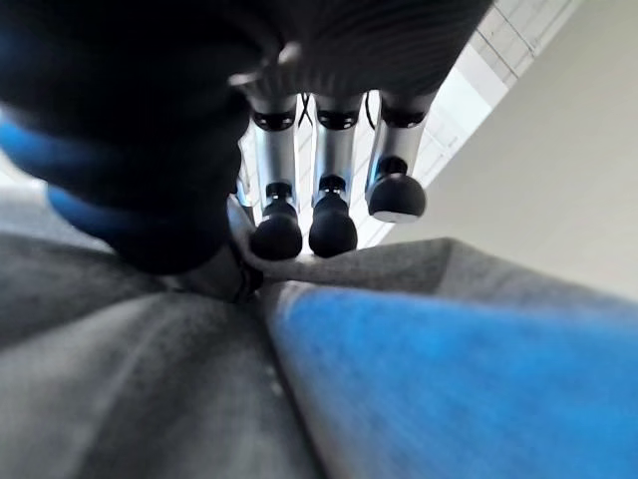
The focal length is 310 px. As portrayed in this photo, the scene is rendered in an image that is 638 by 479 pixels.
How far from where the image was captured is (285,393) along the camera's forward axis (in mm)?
75

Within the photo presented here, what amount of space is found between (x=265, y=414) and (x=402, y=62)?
86mm

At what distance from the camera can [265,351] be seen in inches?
3.38

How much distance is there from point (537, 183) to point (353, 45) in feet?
2.425

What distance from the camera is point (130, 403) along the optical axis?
2.52 inches

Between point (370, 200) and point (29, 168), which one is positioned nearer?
point (29, 168)

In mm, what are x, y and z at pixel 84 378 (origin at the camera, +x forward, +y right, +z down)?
(64, -45, 25)

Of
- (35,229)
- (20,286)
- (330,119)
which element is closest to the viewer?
(20,286)

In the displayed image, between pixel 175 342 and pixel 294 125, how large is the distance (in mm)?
96

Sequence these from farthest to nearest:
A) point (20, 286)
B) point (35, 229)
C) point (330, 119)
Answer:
point (330, 119)
point (35, 229)
point (20, 286)

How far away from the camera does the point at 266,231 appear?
4.30 inches

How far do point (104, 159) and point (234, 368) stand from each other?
54mm

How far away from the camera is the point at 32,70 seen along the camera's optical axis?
47mm

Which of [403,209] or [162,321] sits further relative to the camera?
[403,209]

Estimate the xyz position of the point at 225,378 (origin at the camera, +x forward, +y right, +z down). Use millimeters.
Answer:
(75, -19, 29)

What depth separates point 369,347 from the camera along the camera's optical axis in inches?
2.67

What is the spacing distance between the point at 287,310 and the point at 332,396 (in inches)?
1.10

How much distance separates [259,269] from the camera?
0.351ft

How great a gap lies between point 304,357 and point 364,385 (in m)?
0.017

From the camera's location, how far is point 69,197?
0.071 metres

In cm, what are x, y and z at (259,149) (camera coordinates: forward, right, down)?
(13.2, -1.9, -4.4)

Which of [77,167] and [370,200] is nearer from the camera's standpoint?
[77,167]

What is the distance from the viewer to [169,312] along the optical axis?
0.083 metres
